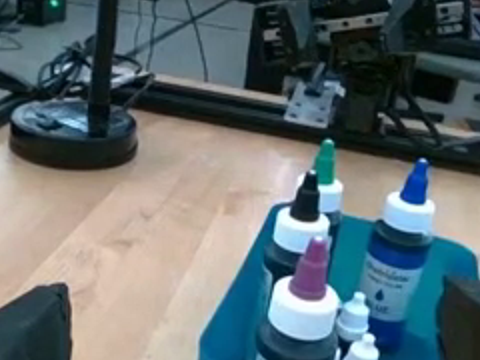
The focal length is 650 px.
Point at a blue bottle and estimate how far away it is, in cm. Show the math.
Location: (399, 243)
Opposite edges: (368, 244), (425, 261)
Apparent size = sqrt((425 - 368)^2 + (261 - 244)^2) = 59 px
Real size: about 3.3 cm
Distance = focal length * real size / apparent size = 650 * 3.3 / 59 = 36.4 cm
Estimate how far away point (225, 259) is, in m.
0.496
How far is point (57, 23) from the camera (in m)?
3.988
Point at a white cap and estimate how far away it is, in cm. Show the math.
Location: (301, 317)
Opposite edges: (270, 302), (332, 317)
Apparent size = sqrt((332 - 270)^2 + (317 - 302)^2) = 64 px
Real size: about 2.8 cm
Distance = focal length * real size / apparent size = 650 * 2.8 / 64 = 28.4 cm
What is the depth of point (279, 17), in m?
0.573
